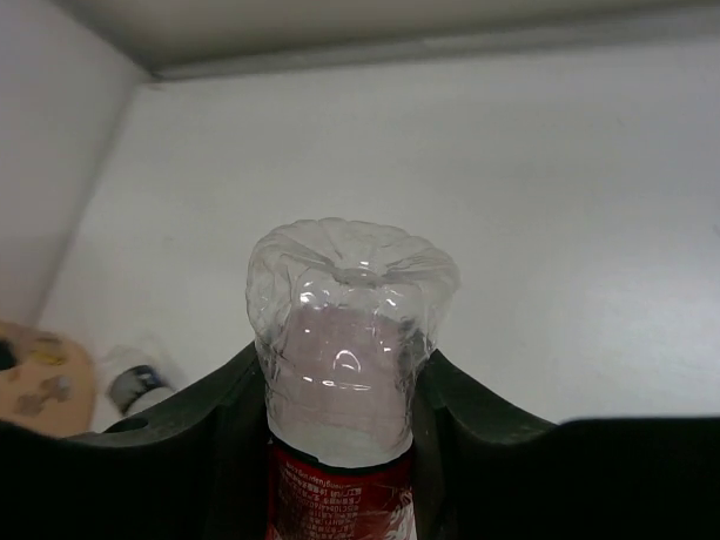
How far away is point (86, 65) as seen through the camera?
0.746 m

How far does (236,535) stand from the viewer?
0.280 ft

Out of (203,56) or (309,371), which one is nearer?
(309,371)

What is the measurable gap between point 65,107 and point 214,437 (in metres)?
0.840

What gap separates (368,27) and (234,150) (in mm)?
233

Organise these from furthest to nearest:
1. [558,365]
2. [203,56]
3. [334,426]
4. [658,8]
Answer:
[203,56]
[658,8]
[558,365]
[334,426]

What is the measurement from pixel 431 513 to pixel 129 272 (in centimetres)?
66.1

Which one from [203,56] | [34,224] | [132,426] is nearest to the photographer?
[132,426]

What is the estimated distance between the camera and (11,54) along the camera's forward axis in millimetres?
666

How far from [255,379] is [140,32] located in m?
0.839

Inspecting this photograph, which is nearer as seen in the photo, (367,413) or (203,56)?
(367,413)

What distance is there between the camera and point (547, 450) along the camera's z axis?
38mm

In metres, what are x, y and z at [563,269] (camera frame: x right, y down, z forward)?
(0.169, 0.000, 0.383)

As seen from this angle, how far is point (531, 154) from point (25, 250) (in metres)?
0.733

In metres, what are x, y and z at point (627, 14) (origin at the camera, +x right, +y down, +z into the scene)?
(0.252, -0.240, 0.433)

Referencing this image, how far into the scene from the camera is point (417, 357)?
0.111 metres

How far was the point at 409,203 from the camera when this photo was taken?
47.2cm

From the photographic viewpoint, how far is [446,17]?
52.2 cm

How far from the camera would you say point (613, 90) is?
412 millimetres

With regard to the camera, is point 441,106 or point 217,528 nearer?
point 217,528

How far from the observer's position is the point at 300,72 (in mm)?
616

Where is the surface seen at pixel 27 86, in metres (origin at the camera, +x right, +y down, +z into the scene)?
(-0.495, -0.274, 0.686)

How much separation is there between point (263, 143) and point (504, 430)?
1.923 feet
